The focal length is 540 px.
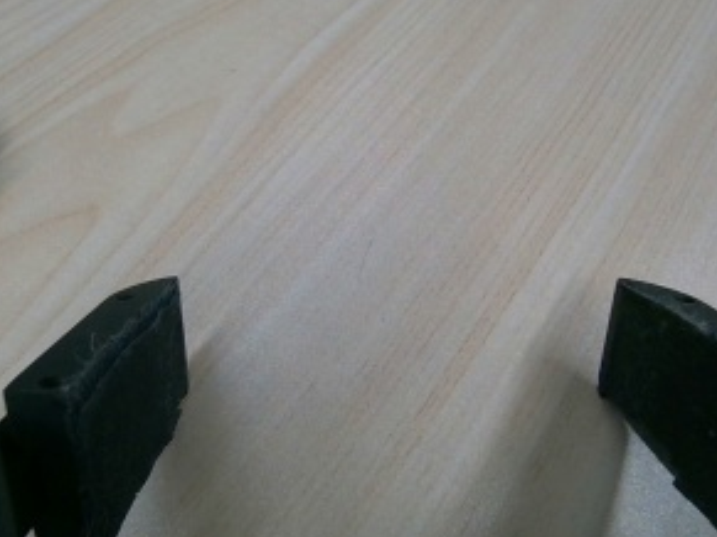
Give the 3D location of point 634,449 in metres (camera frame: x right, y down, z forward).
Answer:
(0.052, 0.034, 0.101)

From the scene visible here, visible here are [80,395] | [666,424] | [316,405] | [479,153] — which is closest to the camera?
[80,395]

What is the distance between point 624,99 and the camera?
5.69 inches

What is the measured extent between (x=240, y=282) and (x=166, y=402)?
3.9cm

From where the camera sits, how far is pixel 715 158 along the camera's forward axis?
136 mm

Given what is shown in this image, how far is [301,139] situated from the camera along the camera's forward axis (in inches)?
5.31

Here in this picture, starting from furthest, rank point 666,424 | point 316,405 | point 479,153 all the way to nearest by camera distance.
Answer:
point 479,153 → point 316,405 → point 666,424

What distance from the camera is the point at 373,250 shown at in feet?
0.39

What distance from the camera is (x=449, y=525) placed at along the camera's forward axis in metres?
0.09

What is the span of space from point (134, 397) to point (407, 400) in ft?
0.17

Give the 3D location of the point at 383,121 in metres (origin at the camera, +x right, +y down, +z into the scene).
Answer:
(0.006, -0.038, 0.138)

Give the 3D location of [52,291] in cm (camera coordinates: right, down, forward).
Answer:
(-6.6, 0.5, 11.2)

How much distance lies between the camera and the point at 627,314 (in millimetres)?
86

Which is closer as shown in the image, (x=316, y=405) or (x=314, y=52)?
(x=316, y=405)

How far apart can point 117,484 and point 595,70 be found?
0.499 feet

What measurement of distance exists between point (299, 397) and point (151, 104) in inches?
3.47

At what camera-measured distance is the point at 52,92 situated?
5.51 inches

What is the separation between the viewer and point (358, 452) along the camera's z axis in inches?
3.89

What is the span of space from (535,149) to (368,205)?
0.05m

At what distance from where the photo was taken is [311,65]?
14.8cm

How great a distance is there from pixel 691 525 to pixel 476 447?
3.9cm

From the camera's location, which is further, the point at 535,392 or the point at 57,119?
the point at 57,119

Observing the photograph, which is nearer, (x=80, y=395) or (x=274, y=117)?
(x=80, y=395)
